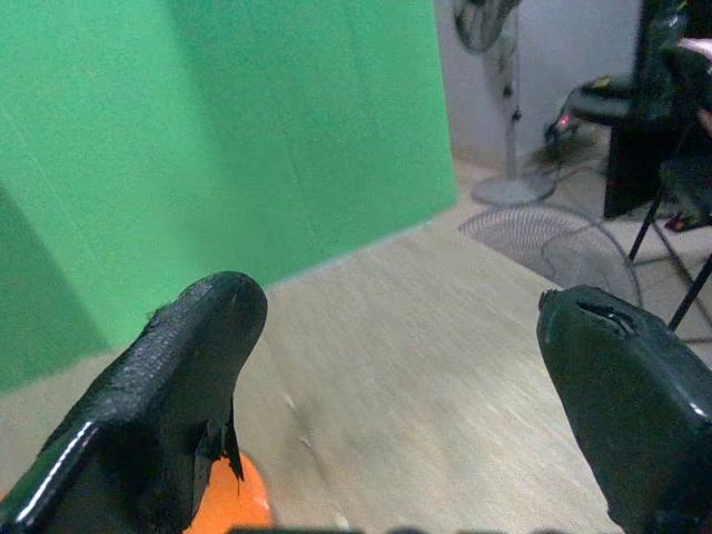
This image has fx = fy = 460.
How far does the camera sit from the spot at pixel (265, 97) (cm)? 39.1 centimetres
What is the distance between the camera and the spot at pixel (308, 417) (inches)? 12.3 inches
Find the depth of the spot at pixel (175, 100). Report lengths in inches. 14.4 inches
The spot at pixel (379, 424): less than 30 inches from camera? yes
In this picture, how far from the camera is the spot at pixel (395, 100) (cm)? 43.7 centimetres
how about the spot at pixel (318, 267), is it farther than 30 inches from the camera no
